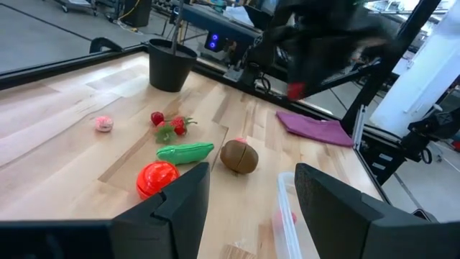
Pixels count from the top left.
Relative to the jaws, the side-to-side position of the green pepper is 80 mm to the left.
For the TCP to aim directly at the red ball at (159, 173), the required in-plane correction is 100 mm to the left and 89 mm down.
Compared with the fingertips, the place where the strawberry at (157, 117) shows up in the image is higher.
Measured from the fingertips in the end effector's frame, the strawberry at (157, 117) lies 151 mm to the left, 66 mm down and 319 mm forward.
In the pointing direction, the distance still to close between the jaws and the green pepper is 237 mm.
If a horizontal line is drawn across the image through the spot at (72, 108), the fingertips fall below it.
